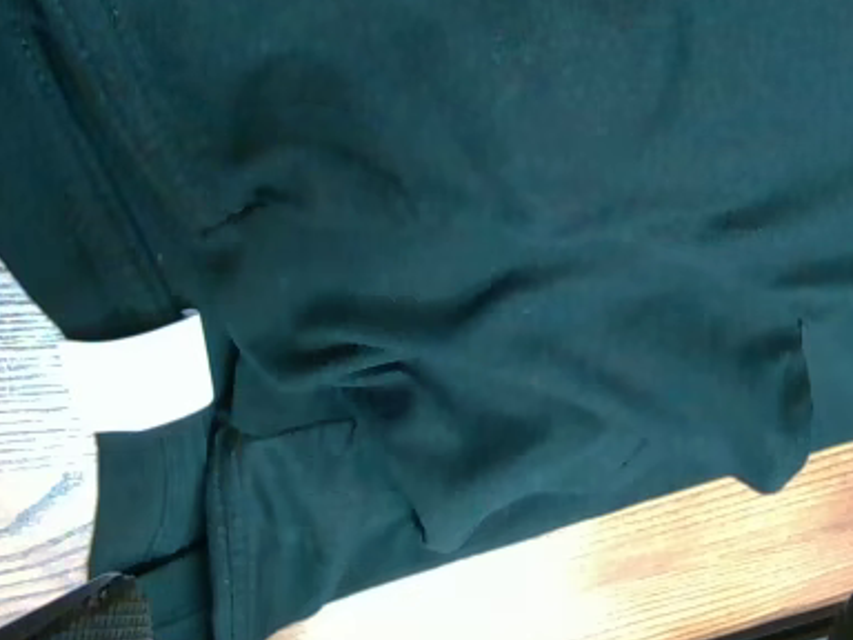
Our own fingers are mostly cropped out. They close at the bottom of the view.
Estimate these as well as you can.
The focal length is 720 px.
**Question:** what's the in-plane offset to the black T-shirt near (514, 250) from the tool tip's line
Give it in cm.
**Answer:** Shift it 0.7 centimetres right and 0.9 centimetres up.

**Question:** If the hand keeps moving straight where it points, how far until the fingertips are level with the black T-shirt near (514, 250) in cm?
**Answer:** 13.2 centimetres forward.

